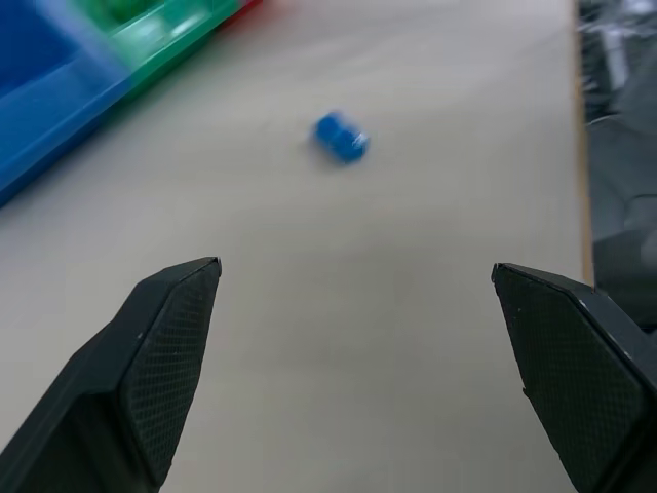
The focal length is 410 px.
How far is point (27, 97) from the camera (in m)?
0.17
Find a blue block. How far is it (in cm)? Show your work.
Location: (341, 137)
Edge pixels: (329, 150), (353, 124)
Size in pixels = sqrt((353 - 329)^2 + (150 - 124)^2) = 35 px
Physical size: about 1.9 cm
Depth = focal length * physical size / size in pixels = 410 * 1.9 / 35 = 22.3 cm
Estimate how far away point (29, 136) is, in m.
0.17
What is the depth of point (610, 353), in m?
0.06
